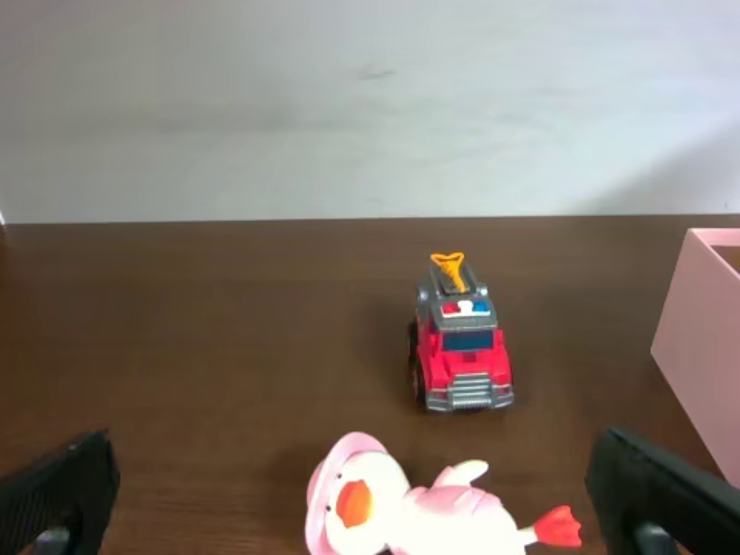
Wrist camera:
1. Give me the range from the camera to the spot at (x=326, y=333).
Roughly 424 millimetres
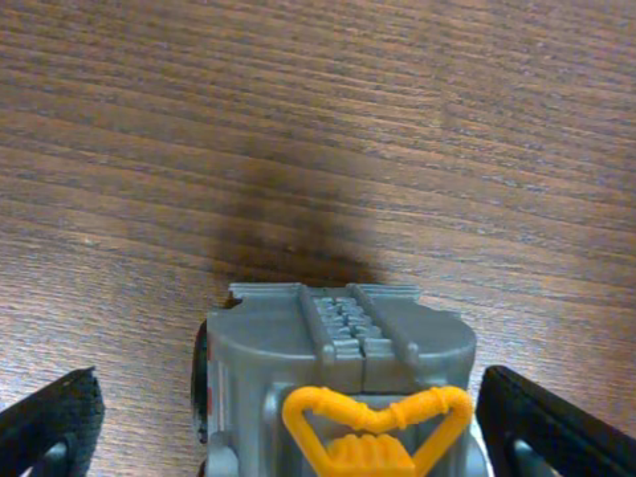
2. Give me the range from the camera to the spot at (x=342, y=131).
Roughly 131 millimetres
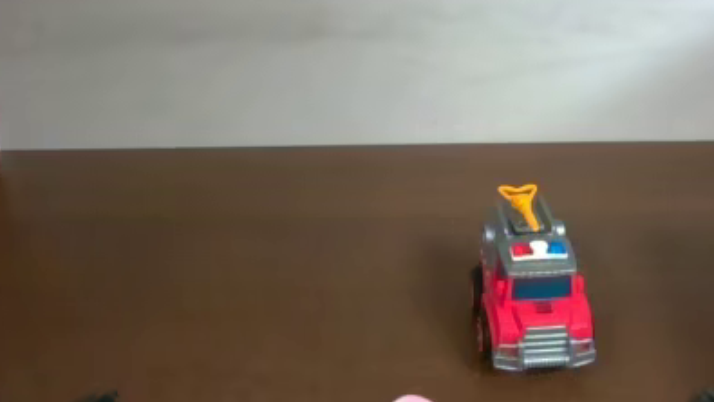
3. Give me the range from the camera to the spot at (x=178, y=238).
Roughly 509 millimetres
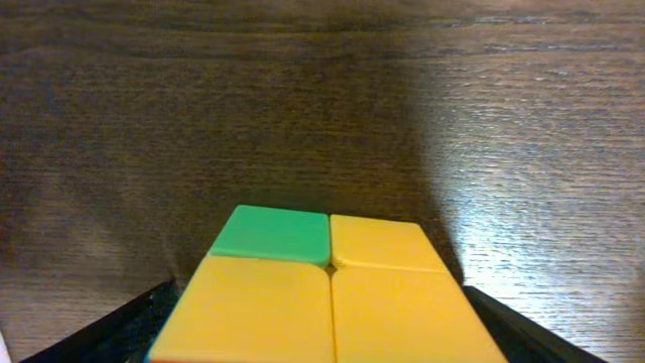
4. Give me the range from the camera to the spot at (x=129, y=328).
Roughly 69 millimetres
